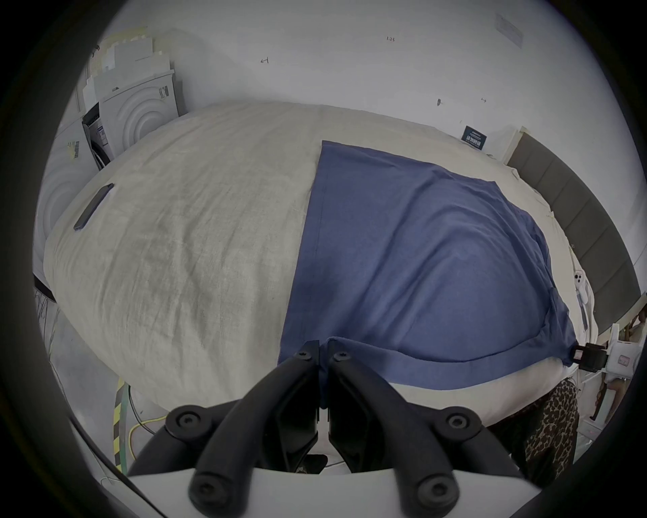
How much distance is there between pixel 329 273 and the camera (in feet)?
0.664

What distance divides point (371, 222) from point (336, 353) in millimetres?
202

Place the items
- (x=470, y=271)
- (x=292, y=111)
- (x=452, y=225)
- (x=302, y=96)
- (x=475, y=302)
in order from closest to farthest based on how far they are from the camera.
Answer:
(x=475, y=302)
(x=470, y=271)
(x=452, y=225)
(x=292, y=111)
(x=302, y=96)

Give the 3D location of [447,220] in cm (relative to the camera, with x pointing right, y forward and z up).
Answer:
(21.6, 28.7, 7.0)

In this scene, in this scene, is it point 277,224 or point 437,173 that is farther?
point 437,173

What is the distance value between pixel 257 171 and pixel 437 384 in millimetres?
399

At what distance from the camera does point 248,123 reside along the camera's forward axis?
1.545ft

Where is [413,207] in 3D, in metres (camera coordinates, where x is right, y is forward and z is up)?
(0.150, 0.291, 0.088)

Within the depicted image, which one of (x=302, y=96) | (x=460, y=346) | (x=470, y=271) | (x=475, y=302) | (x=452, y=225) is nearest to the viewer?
(x=460, y=346)

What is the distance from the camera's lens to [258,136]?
0.398 m

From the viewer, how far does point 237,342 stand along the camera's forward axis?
152mm

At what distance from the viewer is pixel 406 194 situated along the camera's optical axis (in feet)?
1.013

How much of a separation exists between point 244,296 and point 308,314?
6.6cm

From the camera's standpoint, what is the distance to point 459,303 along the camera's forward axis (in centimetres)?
20.1

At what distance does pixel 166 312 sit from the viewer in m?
0.154

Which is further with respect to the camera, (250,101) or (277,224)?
(250,101)

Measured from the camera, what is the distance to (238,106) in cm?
68.4

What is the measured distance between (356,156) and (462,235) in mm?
255

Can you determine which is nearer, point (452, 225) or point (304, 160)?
point (452, 225)

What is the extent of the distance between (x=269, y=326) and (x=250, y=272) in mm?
62

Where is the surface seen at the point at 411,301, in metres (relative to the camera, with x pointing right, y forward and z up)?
(0.097, 0.195, -0.047)

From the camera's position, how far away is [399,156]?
37.9cm

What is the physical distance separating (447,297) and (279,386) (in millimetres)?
221
